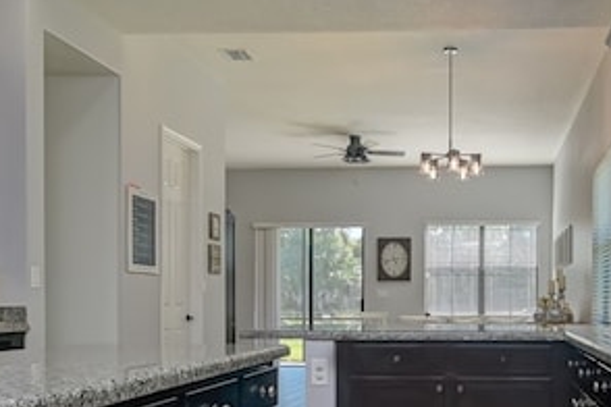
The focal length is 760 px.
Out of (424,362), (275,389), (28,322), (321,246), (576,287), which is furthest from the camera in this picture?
(321,246)

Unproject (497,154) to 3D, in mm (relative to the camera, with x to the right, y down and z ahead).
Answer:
(2558, -661, 10024)

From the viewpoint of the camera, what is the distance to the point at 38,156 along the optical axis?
4642 millimetres

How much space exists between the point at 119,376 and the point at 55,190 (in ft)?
13.4

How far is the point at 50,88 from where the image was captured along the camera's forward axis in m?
5.49

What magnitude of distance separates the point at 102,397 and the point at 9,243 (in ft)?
11.0

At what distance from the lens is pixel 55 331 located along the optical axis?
5.19 metres

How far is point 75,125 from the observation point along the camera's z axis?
17.8ft

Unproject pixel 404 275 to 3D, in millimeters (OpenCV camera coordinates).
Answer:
(1408, 1021, 10802)

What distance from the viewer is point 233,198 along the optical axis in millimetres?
11501

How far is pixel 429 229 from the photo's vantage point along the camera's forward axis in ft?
35.6

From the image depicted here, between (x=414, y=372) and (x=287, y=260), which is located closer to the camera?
(x=414, y=372)

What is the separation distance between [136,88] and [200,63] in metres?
1.20

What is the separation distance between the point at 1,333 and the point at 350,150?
16.6 feet

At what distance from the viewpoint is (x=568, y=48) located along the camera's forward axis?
5.85 metres

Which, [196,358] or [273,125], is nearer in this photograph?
[196,358]

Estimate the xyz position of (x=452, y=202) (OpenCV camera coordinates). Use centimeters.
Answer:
(209, -2, 1079)

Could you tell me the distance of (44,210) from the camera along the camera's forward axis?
506 cm

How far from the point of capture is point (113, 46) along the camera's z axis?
17.6 feet

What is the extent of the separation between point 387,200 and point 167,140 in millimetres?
5261

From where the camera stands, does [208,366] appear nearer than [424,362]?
Yes

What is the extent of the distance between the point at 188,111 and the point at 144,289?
1698 millimetres

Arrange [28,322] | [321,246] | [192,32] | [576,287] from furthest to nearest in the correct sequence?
[321,246], [576,287], [192,32], [28,322]
